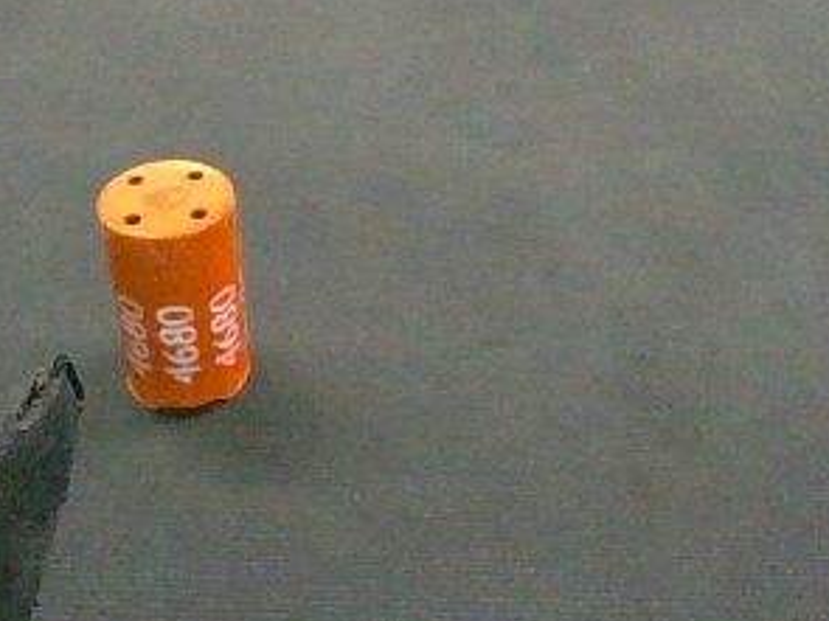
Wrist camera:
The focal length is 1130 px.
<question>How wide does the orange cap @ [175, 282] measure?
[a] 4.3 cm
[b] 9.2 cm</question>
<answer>[a]</answer>
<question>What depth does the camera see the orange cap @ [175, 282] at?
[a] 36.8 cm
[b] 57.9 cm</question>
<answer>[a]</answer>
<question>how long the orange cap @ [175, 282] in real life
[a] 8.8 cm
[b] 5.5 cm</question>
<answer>[a]</answer>
